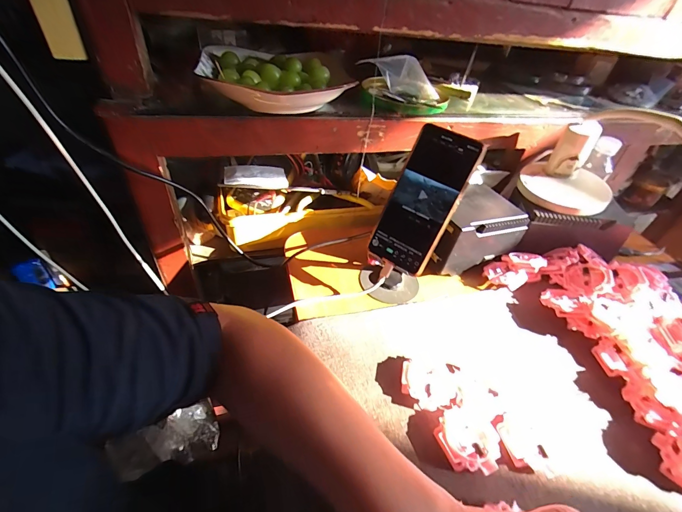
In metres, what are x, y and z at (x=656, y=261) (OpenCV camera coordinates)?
(0.534, 0.009, 0.560)

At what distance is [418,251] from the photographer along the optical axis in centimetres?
39.3

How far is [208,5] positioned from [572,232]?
550 millimetres

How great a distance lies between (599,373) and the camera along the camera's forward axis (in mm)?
380

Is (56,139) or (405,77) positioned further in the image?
(405,77)

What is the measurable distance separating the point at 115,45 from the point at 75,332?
29.7 centimetres

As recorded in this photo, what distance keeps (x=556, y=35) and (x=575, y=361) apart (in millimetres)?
440

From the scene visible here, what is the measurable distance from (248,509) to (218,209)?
42.8 centimetres

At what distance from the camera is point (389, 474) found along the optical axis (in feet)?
0.70

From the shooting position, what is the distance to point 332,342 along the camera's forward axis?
37.2cm

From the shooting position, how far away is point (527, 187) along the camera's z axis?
535 millimetres

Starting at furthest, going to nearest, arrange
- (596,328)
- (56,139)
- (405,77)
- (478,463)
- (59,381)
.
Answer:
(405,77)
(596,328)
(56,139)
(478,463)
(59,381)

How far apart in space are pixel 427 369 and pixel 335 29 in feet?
1.31

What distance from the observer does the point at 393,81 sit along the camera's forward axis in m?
0.53

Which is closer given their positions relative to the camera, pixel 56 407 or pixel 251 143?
pixel 56 407

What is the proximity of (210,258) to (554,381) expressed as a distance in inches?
20.10

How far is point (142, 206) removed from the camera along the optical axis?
17.00 inches

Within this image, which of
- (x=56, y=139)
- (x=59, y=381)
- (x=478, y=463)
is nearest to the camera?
(x=59, y=381)

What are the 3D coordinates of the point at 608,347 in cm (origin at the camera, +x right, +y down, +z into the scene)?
(32.0, 11.0, 39.6)

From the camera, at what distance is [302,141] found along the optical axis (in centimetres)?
43.5

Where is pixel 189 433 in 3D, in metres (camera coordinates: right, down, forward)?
(-0.396, 0.464, 0.862)

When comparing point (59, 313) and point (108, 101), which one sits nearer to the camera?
point (59, 313)

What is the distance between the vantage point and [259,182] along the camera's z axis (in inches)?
21.16
